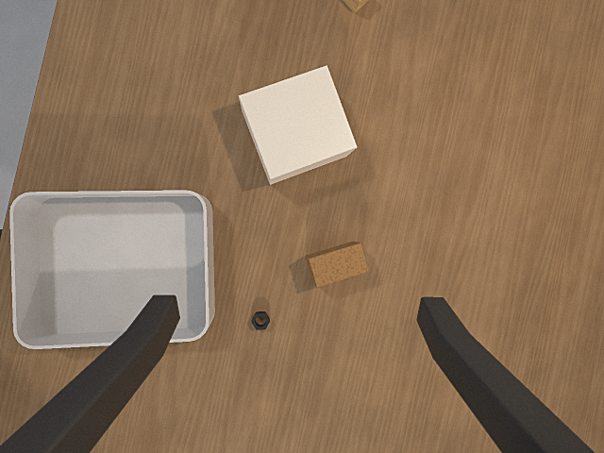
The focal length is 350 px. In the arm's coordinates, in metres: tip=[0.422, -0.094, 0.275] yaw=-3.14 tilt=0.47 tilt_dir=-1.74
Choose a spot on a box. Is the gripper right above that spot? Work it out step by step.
Box: pixel (337, 263)
Spot straight below the gripper: (277, 248)
Gap right in the picture ≈ 0.066 m
Gap up in the picture ≈ -0.014 m
Picture right, in the arm's axes = (cos(yaw), sin(yaw)) = (cos(-3.14), sin(-3.14)) = (-1.000, -0.002)
Picture up, in the arm's axes = (-sin(yaw), cos(yaw)) = (0.002, -1.000)
Move = gap right × picture right + gap up × picture up = 0.066 × (-1.000, -0.002) + (-0.014) × (0.002, -1.000) = (-0.066, 0.014) m
New position = tip + move = (0.422, -0.094) + (-0.066, 0.014) = (0.356, -0.080) m
Length of the move = √((-0.066)² + 0.014²) = 0.067 m
Lined up (within 0.02 m)? 0.067 ≥ 0.02, so no
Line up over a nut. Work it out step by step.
Nut: pixel (257, 325)
Spot straight below the gripper: (277, 248)
Gap right in the picture ≈ -0.024 m
Gap up in the picture ≈ -0.091 m
Picture right, in the arm's axes = (cos(yaw), sin(yaw)) = (cos(-3.14), sin(-3.14)) = (-1.000, -0.002)
Picture up, in the arm's axes = (-sin(yaw), cos(yaw)) = (0.002, -1.000)
Move = gap right × picture right + gap up × picture up = -0.024 × (-1.000, -0.002) + (-0.091) × (0.002, -1.000) = (0.024, 0.091) m
New position = tip + move = (0.422, -0.094) + (0.024, 0.091) = (0.446, -0.003) m
Length of the move = √(0.024² + 0.091²) = 0.094 m
Lined up already (within 0.02 m)? 0.094 ≥ 0.02, so no
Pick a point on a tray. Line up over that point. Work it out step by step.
Tray: pixel (108, 263)
Spot straight below the gripper: (277, 248)
Gap right in the picture ≈ -0.196 m
Gap up in the picture ≈ -0.018 m
Picture right, in the arm's axes = (cos(yaw), sin(yaw)) = (cos(-3.14), sin(-3.14)) = (-1.000, -0.002)
Picture up, in the arm's axes = (-sin(yaw), cos(yaw)) = (0.002, -1.000)
Move = gap right × picture right + gap up × picture up = -0.196 × (-1.000, -0.002) + (-0.018) × (0.002, -1.000) = (0.196, 0.018) m
New position = tip + move = (0.422, -0.094) + (0.196, 0.018) = (0.618, -0.076) m
Length of the move = √(0.196² + 0.018²) = 0.197 m
Lined up already (within 0.02 m)? 0.197 ≥ 0.02, so no
